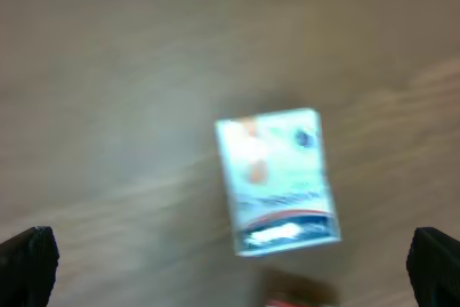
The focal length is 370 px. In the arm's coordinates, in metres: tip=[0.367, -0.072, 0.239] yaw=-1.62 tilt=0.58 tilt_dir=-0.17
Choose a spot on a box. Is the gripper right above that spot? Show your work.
Box: pixel (269, 143)
Where the gripper would land: (205, 189)
Gap right in the image ≈ 0.052 m
Gap up in the image ≈ 0.041 m
Image right, in the arm's axes = (cos(yaw), sin(yaw)) = (cos(-1.62), sin(-1.62)) = (-0.049, -0.999)
Image up, in the arm's axes = (-sin(yaw), cos(yaw)) = (0.999, -0.049)
Move = gap right · image right + gap up · image up = 0.052 · (-0.049, -0.999) + 0.041 · (0.999, -0.049) = (0.038, -0.054) m
Goal = tip + move = (0.367, -0.072) + (0.038, -0.054) = (0.405, -0.126) m
Length of the move = √(0.038² + (-0.054)²) = 0.066 m
Lined up (within 0.02 m)? 0.066 ≥ 0.02, so no
